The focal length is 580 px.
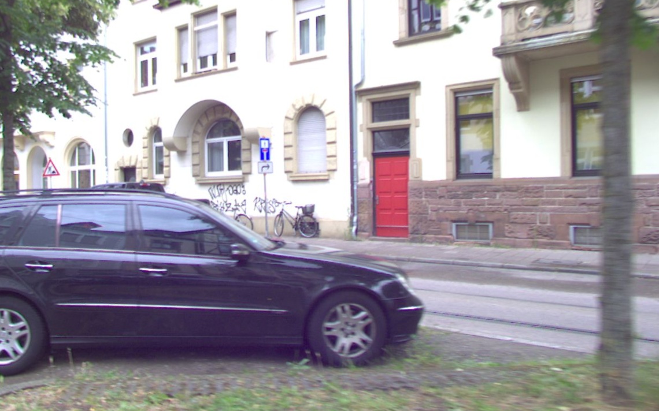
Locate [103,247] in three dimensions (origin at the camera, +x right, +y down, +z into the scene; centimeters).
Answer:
(-185, 34, 451)

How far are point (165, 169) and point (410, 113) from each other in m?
9.99

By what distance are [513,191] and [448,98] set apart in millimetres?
2849

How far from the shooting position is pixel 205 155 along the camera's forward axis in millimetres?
20564

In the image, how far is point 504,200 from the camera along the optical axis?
14.6 meters

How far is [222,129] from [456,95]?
8.82 m

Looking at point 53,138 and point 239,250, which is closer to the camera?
point 239,250

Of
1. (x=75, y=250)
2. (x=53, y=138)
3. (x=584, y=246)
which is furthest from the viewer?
(x=53, y=138)

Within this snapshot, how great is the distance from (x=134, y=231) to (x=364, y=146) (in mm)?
12562

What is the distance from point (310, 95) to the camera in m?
17.6

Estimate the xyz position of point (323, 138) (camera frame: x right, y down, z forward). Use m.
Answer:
(-0.22, -1.98, 17.75)

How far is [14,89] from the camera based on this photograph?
6.73 meters

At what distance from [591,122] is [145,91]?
1535 cm

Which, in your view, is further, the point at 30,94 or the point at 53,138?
the point at 53,138

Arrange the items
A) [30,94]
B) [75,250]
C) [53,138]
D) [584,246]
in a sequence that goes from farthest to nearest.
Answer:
[53,138] > [584,246] > [30,94] > [75,250]

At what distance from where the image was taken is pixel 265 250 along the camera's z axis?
475 centimetres

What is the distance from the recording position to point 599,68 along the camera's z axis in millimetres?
13621

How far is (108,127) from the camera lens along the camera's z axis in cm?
2333

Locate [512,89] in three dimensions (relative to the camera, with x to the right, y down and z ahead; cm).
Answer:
(426, -269, 1442)

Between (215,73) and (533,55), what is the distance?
9684 mm

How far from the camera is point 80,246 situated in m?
4.43

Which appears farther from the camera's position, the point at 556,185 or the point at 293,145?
the point at 293,145

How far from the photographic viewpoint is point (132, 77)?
22417 millimetres
